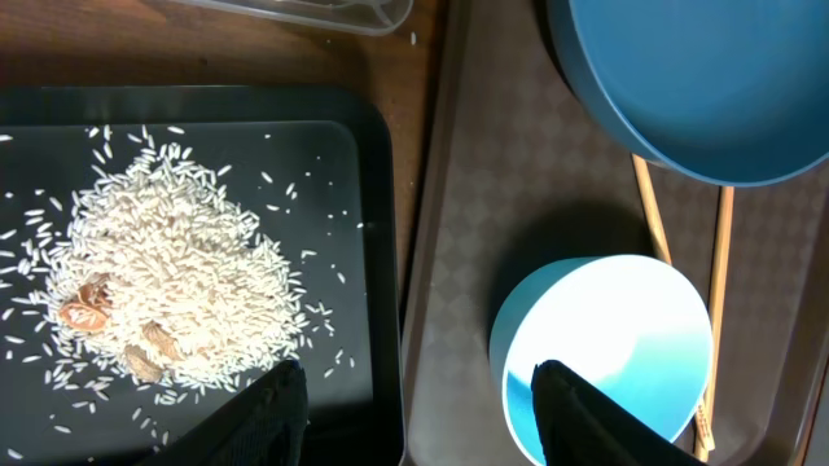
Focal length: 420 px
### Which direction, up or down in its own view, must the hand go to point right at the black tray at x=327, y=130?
Up.

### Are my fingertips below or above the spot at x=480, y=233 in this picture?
Below.

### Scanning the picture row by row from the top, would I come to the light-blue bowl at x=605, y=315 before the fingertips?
Yes.

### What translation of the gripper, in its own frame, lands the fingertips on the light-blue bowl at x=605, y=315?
Right by 11.3 centimeters, down by 8.2 centimeters, forward by 13.4 centimeters.

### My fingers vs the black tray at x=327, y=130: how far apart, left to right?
Left by 4.4 centimeters.

